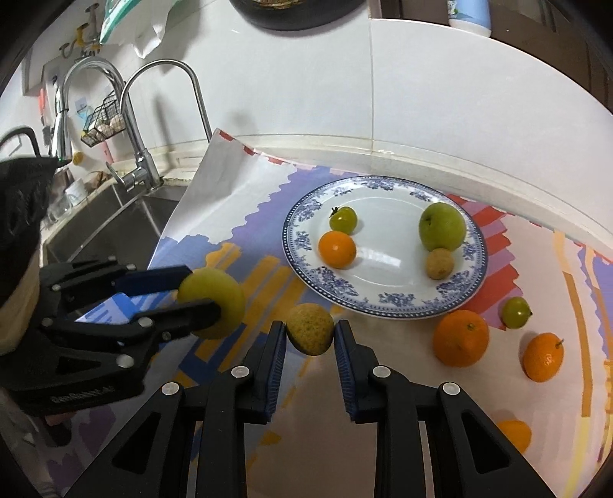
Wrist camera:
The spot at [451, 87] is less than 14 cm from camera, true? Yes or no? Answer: No.
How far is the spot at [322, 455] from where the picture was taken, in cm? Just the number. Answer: 10.7
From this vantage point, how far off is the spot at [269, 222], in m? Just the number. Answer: 0.270
